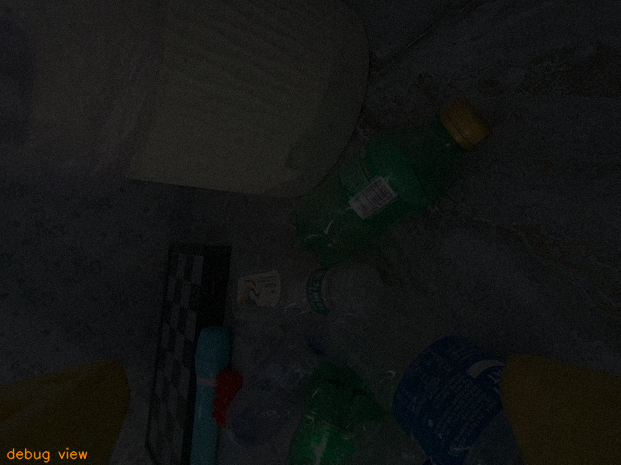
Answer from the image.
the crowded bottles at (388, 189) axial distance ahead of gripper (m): 0.165
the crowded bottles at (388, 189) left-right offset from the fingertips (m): right by 0.049
